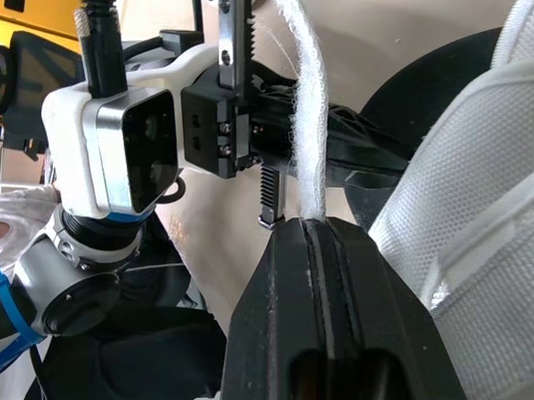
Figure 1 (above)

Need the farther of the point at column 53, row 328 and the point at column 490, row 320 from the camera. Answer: The point at column 53, row 328
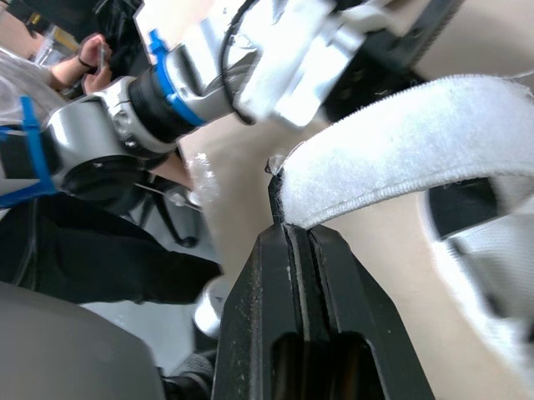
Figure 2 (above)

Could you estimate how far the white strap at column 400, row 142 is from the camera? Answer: ~2.8 in
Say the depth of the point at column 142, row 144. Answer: ~10.3 in
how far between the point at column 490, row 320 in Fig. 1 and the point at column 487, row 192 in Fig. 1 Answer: ~1.5 in
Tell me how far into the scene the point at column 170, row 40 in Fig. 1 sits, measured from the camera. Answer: ~8.2 in
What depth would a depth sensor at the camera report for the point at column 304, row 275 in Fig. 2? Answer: ~2.6 in
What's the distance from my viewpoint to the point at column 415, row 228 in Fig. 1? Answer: ~4.3 in
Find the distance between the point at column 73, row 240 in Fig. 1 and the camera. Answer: ~10.8 in
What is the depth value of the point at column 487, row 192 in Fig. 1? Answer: ~4.0 in
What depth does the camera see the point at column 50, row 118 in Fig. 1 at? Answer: ~5.3 in
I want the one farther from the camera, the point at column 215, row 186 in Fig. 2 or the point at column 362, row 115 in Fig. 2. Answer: The point at column 215, row 186 in Fig. 2
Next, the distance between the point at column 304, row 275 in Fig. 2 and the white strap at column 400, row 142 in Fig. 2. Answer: ~1.4 in
